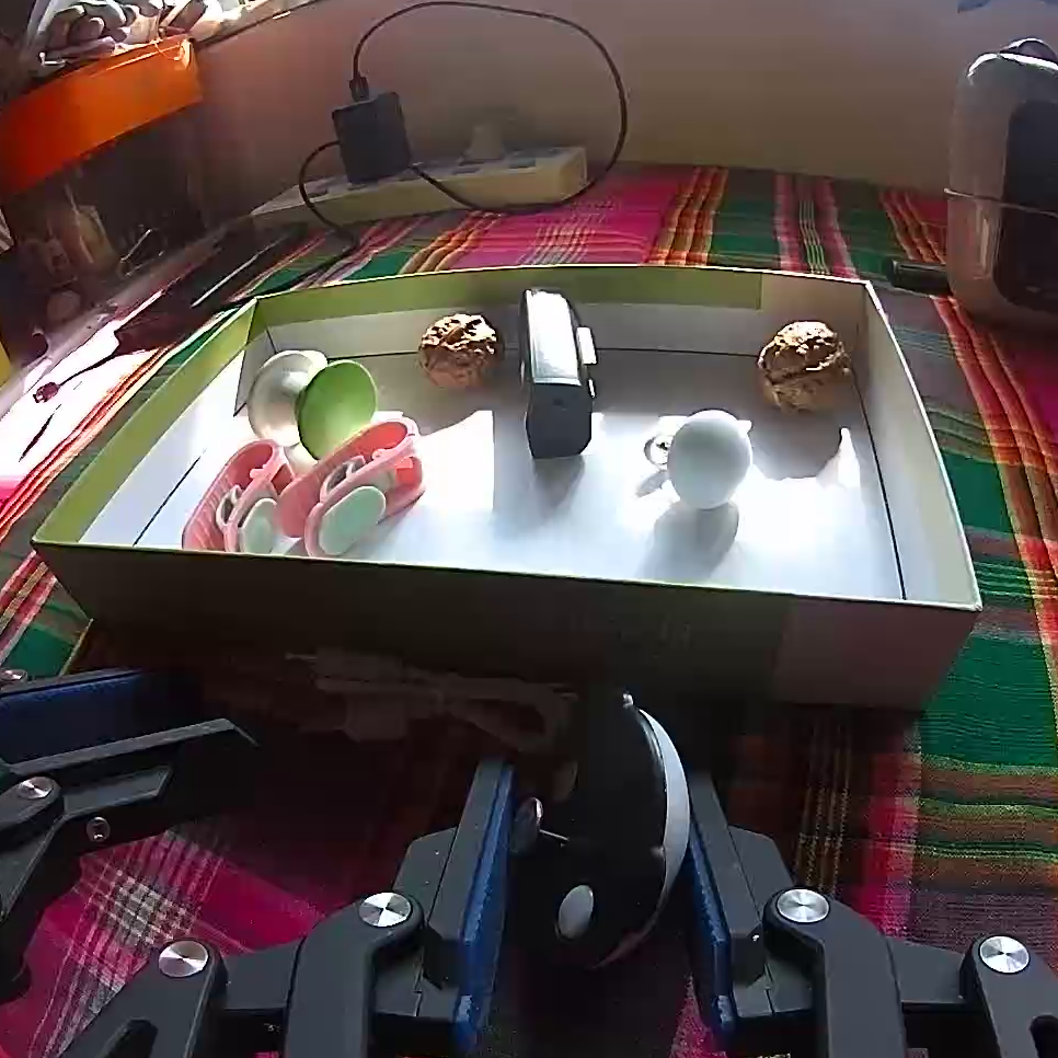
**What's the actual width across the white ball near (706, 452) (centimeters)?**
about 2.1 centimeters

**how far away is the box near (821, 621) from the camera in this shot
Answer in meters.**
about 0.117 meters

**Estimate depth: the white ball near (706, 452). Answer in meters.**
about 0.163 meters

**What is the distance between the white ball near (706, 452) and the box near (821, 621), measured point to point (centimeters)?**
about 6.3 centimeters

